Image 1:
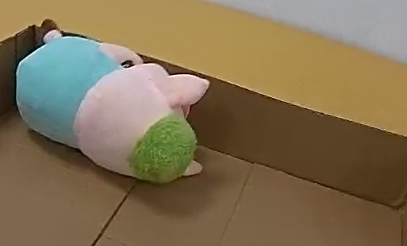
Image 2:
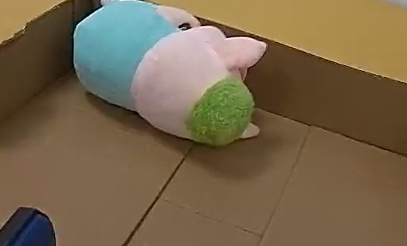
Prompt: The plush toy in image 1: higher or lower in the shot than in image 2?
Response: lower

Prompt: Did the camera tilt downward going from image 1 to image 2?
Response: yes

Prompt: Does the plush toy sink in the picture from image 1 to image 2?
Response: no

